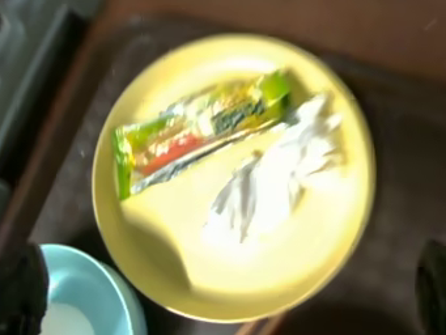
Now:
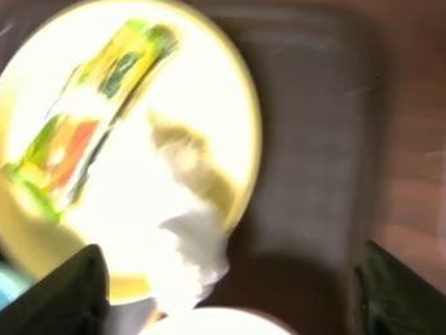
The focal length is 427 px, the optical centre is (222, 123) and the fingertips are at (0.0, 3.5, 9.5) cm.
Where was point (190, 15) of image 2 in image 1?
[321, 70]
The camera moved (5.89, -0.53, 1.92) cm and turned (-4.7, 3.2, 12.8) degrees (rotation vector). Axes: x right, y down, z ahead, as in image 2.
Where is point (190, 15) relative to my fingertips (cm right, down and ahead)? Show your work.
In image 1: (321, 70)
Lens distortion: small
Without the rotation = (321, 70) rotated by (4.7, -3.2, -12.8) degrees = (280, 17)
Shift in x = 280 - 190 = 90 px
Pixels from centre = 280 - 222 = 58 px
Depth = (focal length * move right - pixels from centre * move ahead) / shift = (427 * 5.89 - 58 * 1.92) / 90 = (2515.03 - 111.36) / 90 = 2403.67 / 90 = 26.7 cm
Right of the camera = (x - centre x) * depth / focal length = (190 - 222) * 26.7 / 427 = -2.0 cm
Down from the camera = (y - centre y) * depth / focal length = (15 - 123) * 26.7 / 427 = -6.8 cm
From the fingertips = (right, down, depth) - fingertips = (-2.0, -6.8, 26.7) - (0.0, 3.5, 9.5) = (-2.0, -10.3, 17.2) cm
Would the fingertips close on that exact spot? no
